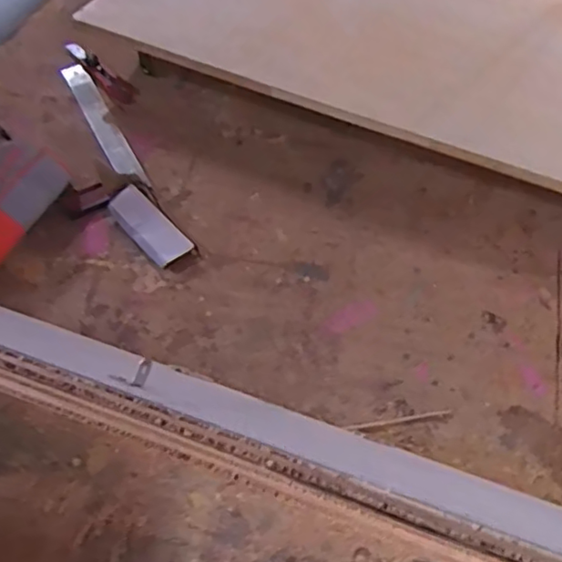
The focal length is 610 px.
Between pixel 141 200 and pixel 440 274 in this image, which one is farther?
pixel 141 200

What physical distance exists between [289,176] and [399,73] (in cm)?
23.1

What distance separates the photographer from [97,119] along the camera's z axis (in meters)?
1.05

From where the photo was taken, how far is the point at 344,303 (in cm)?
83.8

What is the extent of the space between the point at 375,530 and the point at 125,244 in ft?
2.42

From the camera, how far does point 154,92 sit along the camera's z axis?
1091mm

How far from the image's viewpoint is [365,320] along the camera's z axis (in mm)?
822

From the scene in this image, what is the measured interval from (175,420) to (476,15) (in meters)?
1.00

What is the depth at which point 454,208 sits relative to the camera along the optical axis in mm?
910

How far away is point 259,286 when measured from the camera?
865 mm

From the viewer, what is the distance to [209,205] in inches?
37.15

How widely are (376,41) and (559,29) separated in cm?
37.1

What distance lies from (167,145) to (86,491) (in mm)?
562

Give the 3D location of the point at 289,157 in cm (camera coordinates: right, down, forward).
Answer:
(1.5, -19.9, 99.2)

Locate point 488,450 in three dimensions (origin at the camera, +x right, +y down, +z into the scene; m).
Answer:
(0.254, 0.207, 0.723)

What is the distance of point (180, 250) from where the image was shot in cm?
88.1

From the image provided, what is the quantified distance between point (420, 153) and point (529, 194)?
0.589 feet

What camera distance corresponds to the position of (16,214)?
94.4cm

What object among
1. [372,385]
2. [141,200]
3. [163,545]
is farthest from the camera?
[141,200]

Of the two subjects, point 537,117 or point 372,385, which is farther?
point 537,117

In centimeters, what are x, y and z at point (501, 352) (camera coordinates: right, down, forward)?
(29.3, 9.5, 78.5)

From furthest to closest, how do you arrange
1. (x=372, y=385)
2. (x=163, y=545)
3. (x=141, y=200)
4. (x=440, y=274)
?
(x=141, y=200), (x=440, y=274), (x=372, y=385), (x=163, y=545)

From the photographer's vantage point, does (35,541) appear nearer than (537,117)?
Yes
